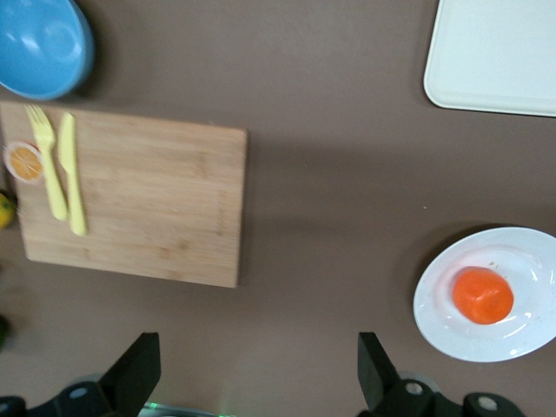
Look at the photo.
### Side of the bamboo cutting board seen at (x=162, y=180) with respect to the end effector: left or right?
left

### How far must the arm move sideways so the gripper is aligned with the small round bright orange fruit seen at (x=481, y=294)? Give it in cm.
right: 28.0

### how far forward along the tool axis is the small round bright orange fruit seen at (x=481, y=294) relative to the finger tips
Give it in cm.
28.0

### Need depth of the bamboo cutting board seen at (x=162, y=180) from the camera. Give it in cm.
46.3

### What is the up/down distance the TCP must travel in the tool frame to align with the bamboo cutting board seen at (x=162, y=180)? Give it in cm.
up: 8.0

